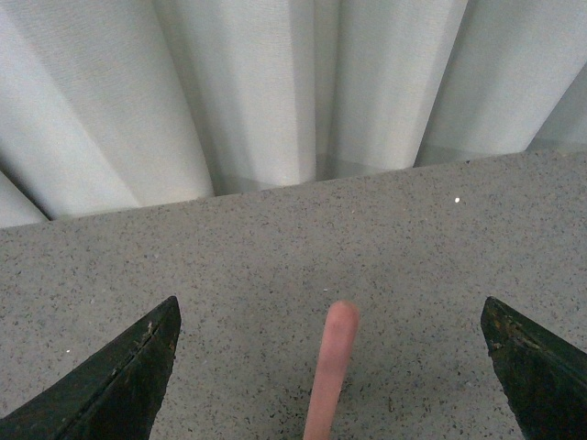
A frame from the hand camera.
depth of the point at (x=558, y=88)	33.1 cm
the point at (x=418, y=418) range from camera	25.7 cm
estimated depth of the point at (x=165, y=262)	33.3 cm
